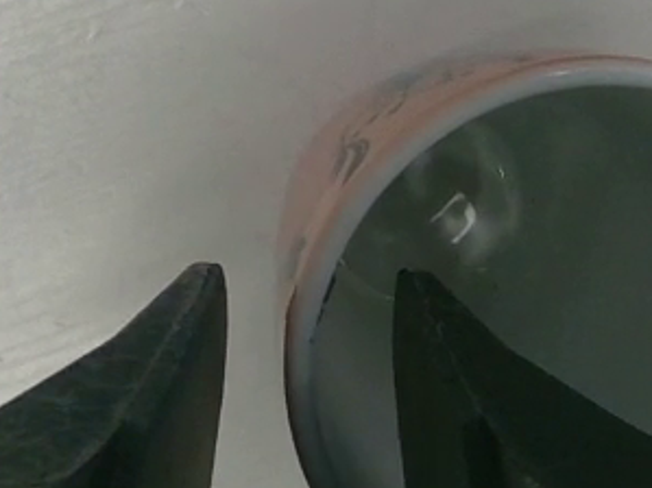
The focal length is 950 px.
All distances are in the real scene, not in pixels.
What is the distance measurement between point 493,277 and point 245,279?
0.058 metres

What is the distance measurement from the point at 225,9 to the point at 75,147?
0.150 ft

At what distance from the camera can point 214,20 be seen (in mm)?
209

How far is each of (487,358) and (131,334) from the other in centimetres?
4.1

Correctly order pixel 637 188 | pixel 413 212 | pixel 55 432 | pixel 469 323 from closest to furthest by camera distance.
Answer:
pixel 55 432 → pixel 469 323 → pixel 637 188 → pixel 413 212

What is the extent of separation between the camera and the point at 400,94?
0.717 feet

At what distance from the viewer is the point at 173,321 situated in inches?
4.64

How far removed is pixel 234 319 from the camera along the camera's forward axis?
227mm

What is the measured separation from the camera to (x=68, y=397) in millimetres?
93

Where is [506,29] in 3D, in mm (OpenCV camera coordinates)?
(43, -51, 219)

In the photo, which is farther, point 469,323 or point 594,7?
point 594,7

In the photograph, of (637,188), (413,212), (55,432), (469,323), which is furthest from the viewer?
(413,212)

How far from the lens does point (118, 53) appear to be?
208 mm

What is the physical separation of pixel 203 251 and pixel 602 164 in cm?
9.3

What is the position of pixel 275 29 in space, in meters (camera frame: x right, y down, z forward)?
(-0.011, -0.049, 0.211)

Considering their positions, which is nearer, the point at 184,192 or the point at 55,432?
the point at 55,432

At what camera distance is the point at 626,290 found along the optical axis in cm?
17.9

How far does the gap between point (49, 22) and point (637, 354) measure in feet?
0.457

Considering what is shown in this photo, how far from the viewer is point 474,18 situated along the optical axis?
0.217 metres

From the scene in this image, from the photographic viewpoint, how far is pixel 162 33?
0.208 m

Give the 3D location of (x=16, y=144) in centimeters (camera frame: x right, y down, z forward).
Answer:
(-6.9, -2.2, 21.0)
